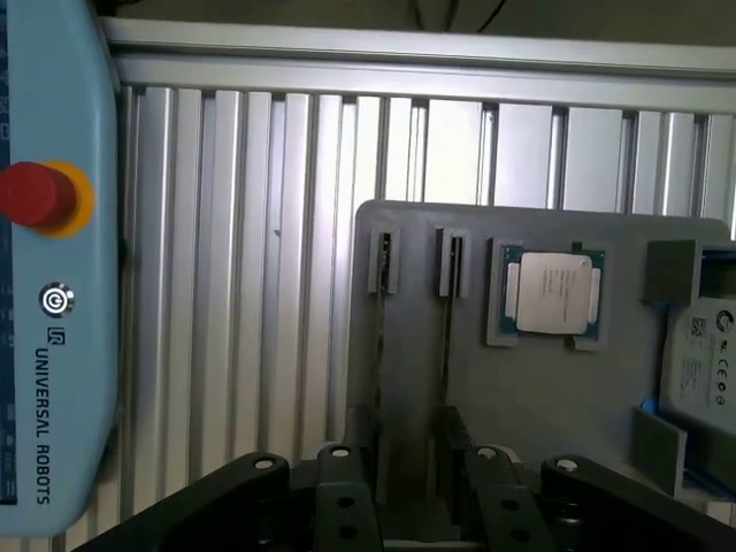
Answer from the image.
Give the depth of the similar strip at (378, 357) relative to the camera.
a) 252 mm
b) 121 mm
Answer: a)
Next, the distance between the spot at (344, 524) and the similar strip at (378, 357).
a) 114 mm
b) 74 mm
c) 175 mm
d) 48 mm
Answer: c)
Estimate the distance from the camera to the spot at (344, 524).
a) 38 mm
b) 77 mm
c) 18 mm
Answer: b)
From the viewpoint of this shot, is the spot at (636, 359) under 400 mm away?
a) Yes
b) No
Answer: a)
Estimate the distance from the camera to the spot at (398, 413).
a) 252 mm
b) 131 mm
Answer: a)
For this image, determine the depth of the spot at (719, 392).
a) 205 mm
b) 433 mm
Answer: a)
